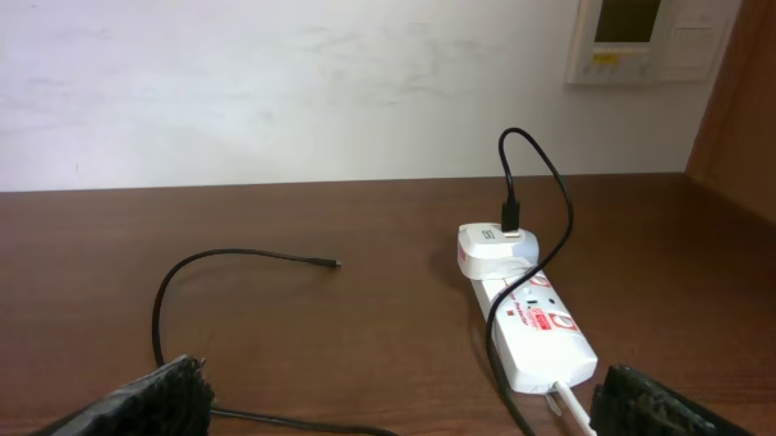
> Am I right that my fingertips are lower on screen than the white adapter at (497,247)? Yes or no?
Yes.
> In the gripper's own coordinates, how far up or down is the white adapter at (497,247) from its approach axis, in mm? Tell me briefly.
You'd move 95mm down.
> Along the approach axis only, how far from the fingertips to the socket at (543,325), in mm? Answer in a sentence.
Looking down the gripper's axis, the fingertips are behind the socket at (543,325) by 189mm.
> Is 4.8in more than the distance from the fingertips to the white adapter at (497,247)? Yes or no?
No.
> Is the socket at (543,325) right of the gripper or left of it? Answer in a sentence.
Relative to the end effector, the socket at (543,325) falls on the right.
